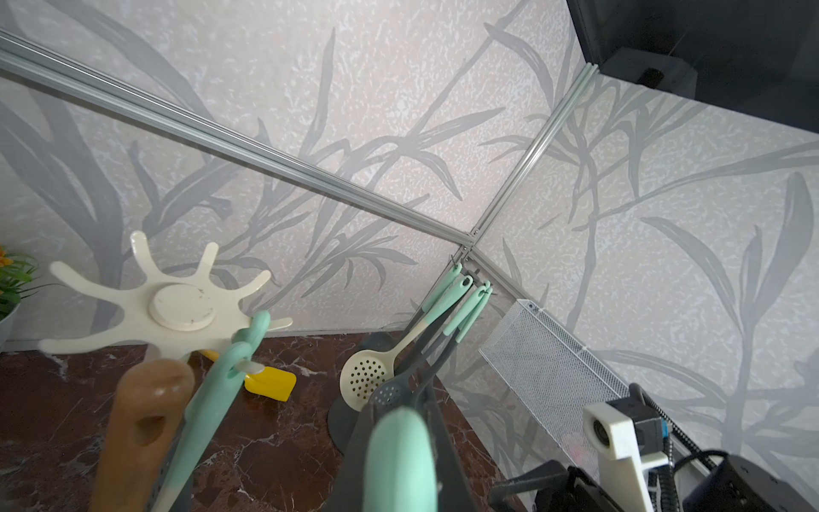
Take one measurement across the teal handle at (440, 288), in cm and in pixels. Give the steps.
Physical size ≈ 11.0 cm
Edges: (422, 309), (461, 264)
Size in the image = √((461 - 422)² + (309 - 264)²) = 60 px
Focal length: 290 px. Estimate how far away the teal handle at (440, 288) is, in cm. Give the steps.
Distance = focal length × physical size / size in the image = 290 × 11.0 / 60 = 53.2 cm
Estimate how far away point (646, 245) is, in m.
0.678
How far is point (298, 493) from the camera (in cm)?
46.8
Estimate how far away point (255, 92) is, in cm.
42.9
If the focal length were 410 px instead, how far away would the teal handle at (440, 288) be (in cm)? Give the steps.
Distance = focal length × physical size / size in the image = 410 × 11.0 / 60 = 75.2 cm
